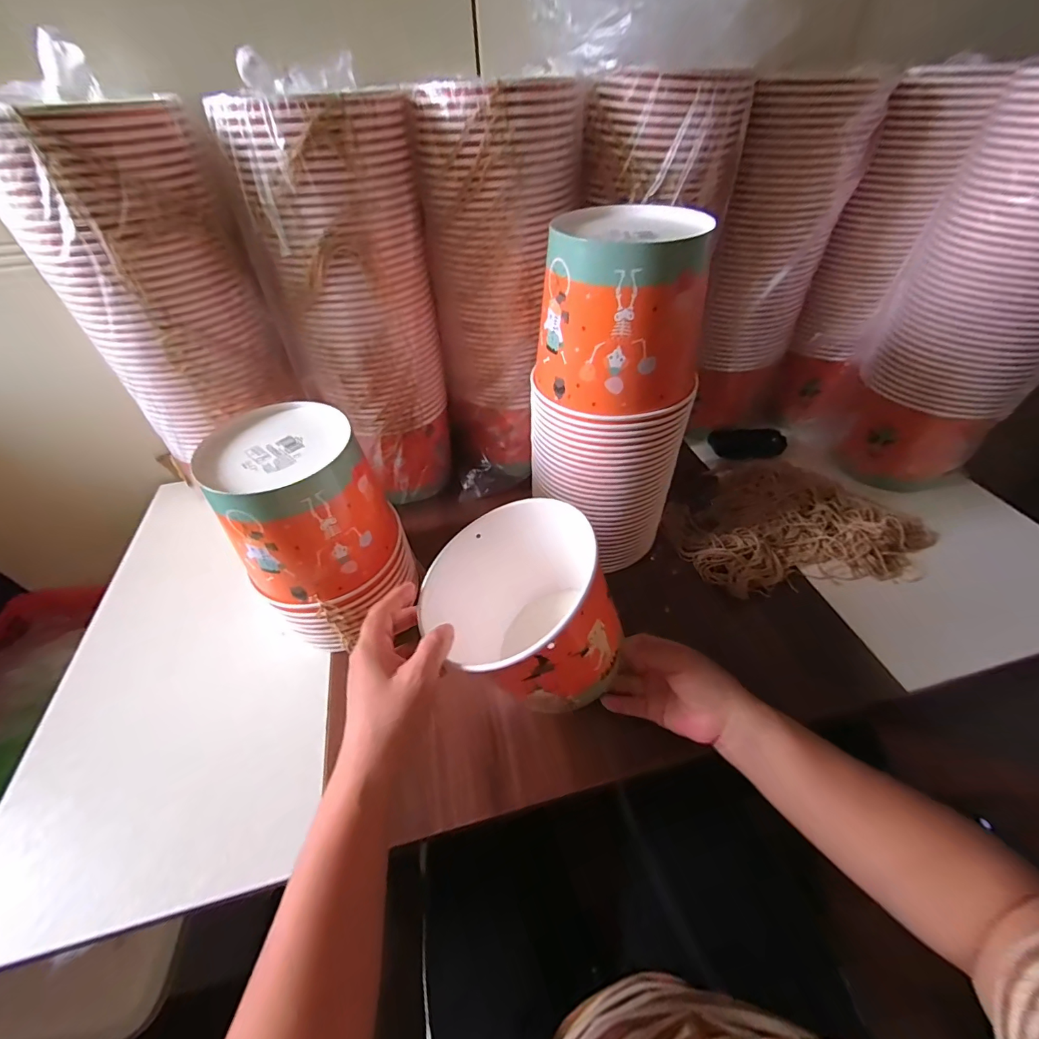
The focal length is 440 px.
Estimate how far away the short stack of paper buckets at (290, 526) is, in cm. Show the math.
Endpoints: (228, 422), (353, 646)
Physical size ≈ 25.7 cm
Apparent size = sqrt((353 - 228)^2 + (646 - 422)^2) = 257 px
Distance from the camera = focal length * physical size / apparent size = 440 * 25.7 / 257 = 44.0 cm
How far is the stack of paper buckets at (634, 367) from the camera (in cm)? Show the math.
Endpoints: (653, 205), (607, 573)
Physical size ≈ 39.2 cm
Apparent size = sqrt((653 - 607)^2 + (573 - 205)^2) = 371 px
Distance from the camera = focal length * physical size / apparent size = 440 * 39.2 / 371 = 46.5 cm
